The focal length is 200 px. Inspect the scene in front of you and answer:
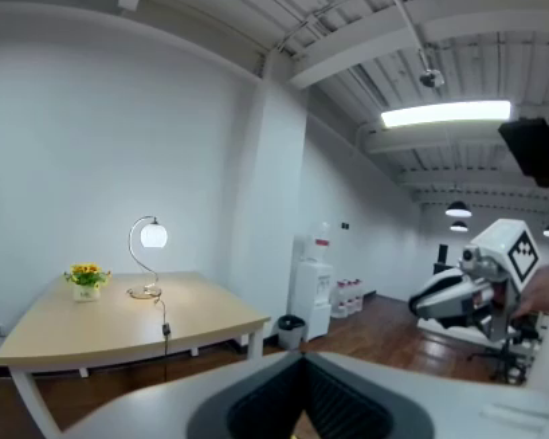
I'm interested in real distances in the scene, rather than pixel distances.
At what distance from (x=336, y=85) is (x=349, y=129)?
2.474 ft

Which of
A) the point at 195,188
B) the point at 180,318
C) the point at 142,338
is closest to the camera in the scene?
the point at 142,338

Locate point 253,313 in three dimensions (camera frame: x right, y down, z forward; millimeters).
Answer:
(-99, 410, 821)

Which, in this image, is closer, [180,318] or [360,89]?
[180,318]

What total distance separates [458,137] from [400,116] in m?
1.332

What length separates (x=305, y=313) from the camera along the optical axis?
73.12 inches

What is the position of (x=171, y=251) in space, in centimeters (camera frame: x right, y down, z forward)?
(-77.5, 22.3, 141.8)

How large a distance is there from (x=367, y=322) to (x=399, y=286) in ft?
10.173

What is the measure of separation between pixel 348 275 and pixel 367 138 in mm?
2296

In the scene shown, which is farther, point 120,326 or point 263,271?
point 263,271

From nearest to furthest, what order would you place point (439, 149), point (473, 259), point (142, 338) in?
point (473, 259) < point (142, 338) < point (439, 149)

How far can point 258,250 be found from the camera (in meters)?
1.648

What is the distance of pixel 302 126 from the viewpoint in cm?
197.9

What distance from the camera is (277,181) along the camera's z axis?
177.6 centimetres

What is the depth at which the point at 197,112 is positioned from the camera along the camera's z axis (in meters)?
1.538

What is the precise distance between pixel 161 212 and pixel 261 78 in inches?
59.69

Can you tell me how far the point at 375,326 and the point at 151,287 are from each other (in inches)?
100.21

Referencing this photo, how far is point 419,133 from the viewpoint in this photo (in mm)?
2501

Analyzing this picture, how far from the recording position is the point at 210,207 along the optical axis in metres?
1.619

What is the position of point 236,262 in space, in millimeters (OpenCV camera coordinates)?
(-319, 356, 1658)

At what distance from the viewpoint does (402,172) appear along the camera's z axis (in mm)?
4267

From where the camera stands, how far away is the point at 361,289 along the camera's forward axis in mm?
2867
